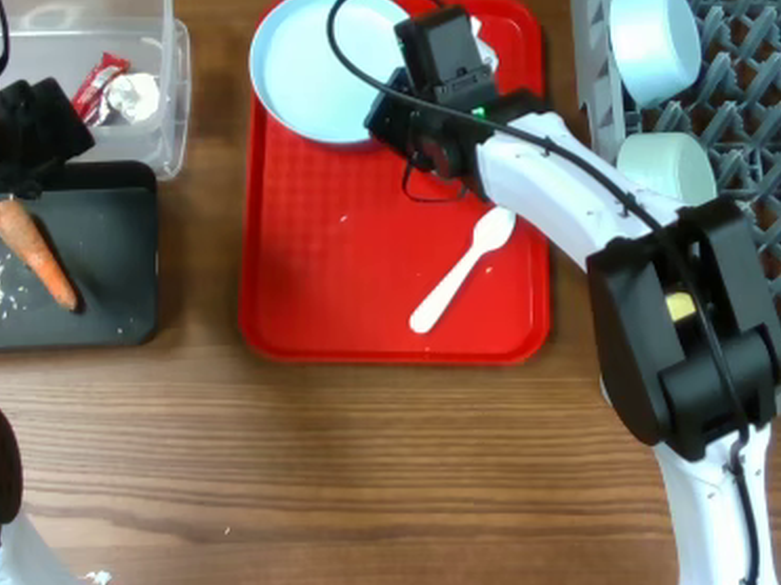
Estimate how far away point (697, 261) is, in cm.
57.9
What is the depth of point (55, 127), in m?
0.763
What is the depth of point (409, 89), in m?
0.868
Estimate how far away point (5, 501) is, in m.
0.503
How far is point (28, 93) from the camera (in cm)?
76.2
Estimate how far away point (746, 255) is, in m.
0.545
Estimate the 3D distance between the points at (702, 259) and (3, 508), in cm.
42.1
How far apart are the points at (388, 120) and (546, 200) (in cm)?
27.2
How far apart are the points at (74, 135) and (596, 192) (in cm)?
43.2
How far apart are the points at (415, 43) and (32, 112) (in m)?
0.308
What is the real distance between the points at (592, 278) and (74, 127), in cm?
45.7
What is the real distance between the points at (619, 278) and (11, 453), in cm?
34.8
